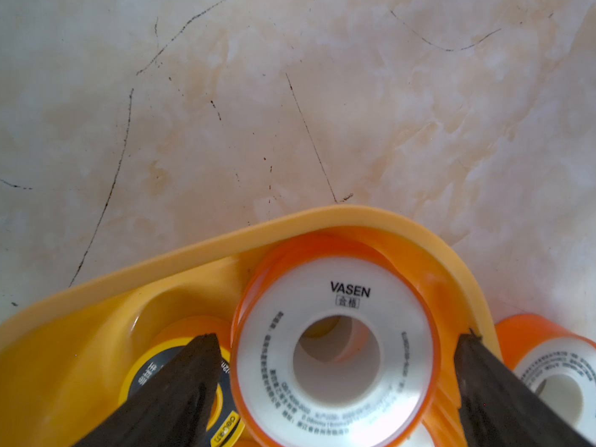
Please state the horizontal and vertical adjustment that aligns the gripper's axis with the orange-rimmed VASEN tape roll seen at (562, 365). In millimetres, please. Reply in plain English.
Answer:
You'd go 114 millimeters to the right and 45 millimeters down.
